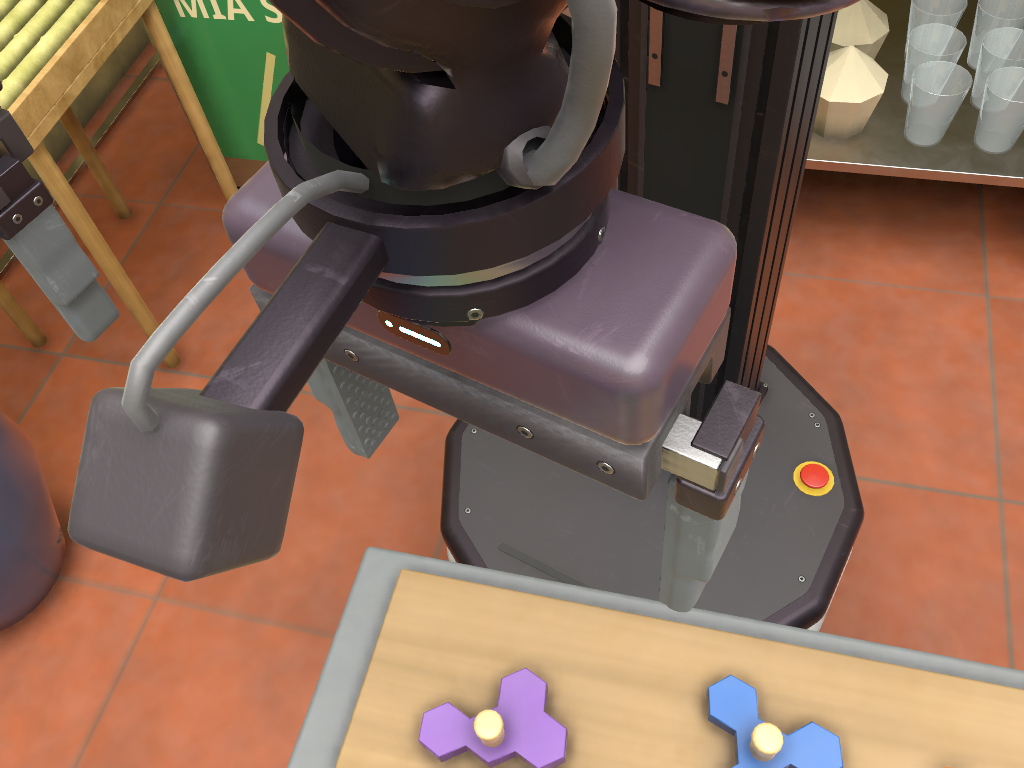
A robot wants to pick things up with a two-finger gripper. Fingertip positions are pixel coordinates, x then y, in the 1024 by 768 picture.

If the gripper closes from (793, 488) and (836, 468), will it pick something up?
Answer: Yes

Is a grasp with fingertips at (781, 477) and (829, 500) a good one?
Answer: No

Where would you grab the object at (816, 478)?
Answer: [[790, 469], [838, 486]]

